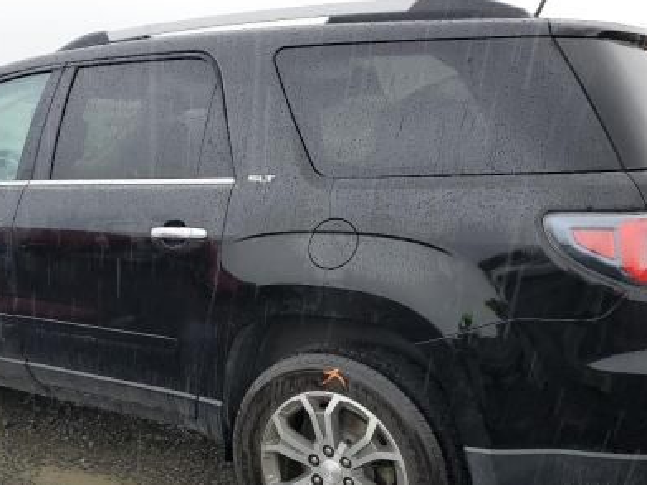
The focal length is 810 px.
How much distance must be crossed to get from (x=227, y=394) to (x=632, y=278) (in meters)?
1.42

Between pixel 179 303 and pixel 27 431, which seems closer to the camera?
pixel 179 303

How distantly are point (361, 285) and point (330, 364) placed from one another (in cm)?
29

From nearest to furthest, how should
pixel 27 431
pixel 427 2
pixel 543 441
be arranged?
pixel 543 441 < pixel 427 2 < pixel 27 431

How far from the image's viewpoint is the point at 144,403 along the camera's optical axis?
3132mm

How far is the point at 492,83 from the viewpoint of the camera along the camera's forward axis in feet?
8.33

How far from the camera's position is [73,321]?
3.23 meters

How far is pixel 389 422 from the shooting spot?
2.53 meters

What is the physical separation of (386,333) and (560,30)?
1.05 meters

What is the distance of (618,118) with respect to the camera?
2.41 m

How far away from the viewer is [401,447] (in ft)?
8.26

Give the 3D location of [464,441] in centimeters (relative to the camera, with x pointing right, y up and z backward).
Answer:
(43, -61, -248)

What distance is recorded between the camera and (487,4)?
2.75 metres

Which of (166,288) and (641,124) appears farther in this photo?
(166,288)

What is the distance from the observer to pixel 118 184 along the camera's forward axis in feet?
10.3

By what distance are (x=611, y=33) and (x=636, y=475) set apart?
1309mm

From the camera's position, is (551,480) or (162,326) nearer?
(551,480)

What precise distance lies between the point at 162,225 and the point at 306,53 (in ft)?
2.64

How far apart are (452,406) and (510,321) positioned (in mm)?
331

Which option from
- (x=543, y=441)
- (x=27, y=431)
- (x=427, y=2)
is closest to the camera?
(x=543, y=441)

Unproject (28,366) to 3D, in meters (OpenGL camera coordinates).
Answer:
(-1.28, -0.54, -3.43)

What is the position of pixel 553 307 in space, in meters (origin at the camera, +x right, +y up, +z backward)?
(0.65, -0.18, -2.32)

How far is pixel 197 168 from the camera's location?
300cm
